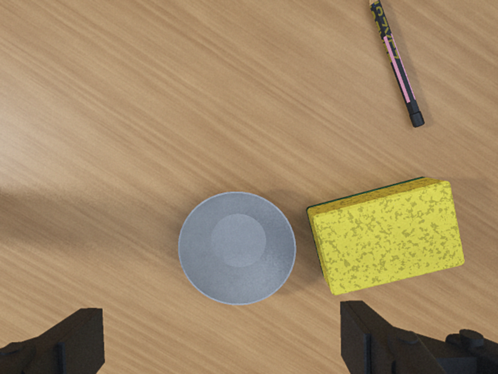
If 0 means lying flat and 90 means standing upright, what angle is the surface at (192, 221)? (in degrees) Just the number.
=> 49
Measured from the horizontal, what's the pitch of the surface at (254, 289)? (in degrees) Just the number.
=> 47
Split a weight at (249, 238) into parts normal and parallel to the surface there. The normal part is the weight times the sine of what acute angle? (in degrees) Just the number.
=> 90
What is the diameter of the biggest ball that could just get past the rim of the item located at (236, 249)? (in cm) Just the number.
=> 10.3
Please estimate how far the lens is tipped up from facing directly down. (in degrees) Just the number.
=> 8
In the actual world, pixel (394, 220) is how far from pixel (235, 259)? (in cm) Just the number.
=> 14.8
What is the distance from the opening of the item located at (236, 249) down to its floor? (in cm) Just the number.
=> 2.5
